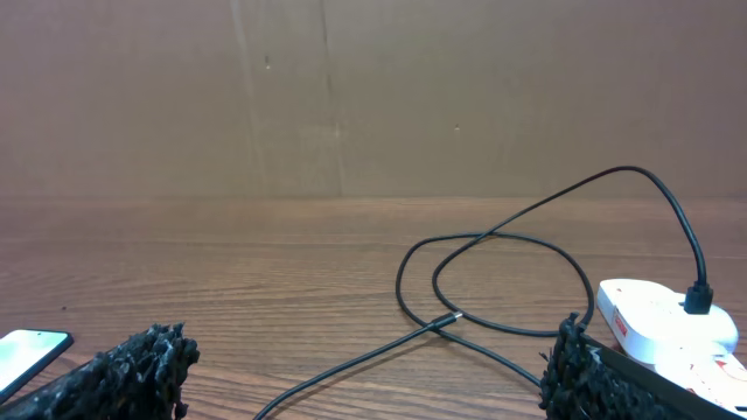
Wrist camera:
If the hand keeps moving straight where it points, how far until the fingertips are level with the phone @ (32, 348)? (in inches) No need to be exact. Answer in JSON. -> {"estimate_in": 8}
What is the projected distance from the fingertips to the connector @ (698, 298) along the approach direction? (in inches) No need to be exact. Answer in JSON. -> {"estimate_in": 6}
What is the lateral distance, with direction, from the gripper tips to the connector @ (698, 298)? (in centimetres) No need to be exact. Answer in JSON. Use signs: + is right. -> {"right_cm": 23}
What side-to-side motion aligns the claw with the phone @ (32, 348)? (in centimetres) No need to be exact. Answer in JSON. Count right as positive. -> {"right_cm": -33}
